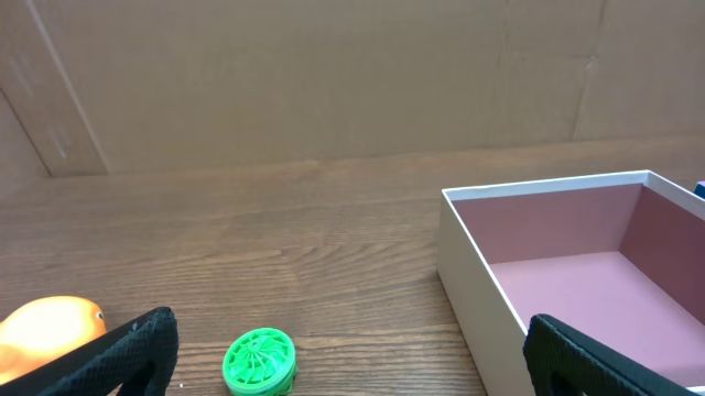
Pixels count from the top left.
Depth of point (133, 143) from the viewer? 57.8 centimeters
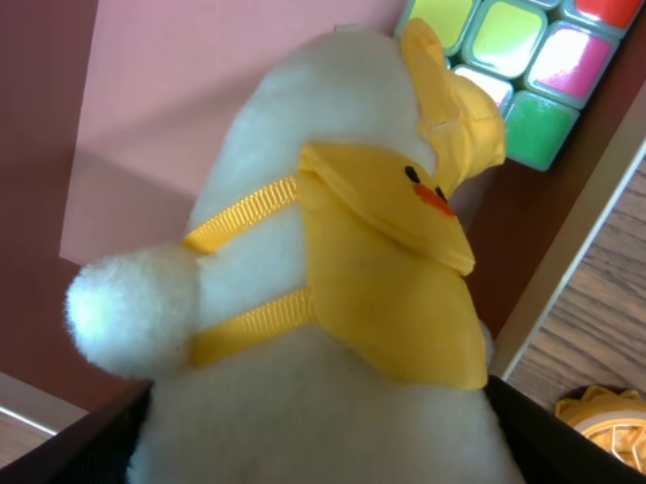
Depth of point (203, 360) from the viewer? 7.7 centimeters
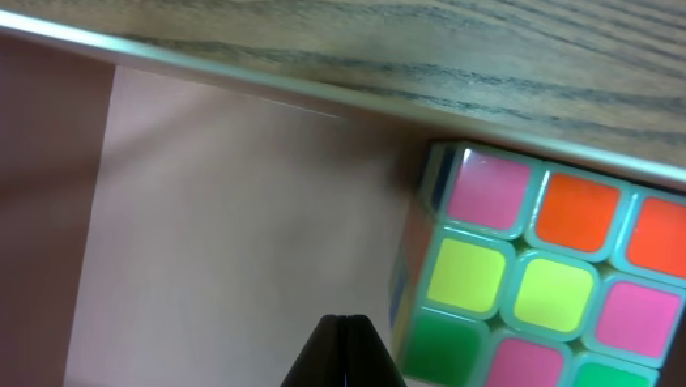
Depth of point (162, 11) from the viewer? 14.7 centimeters
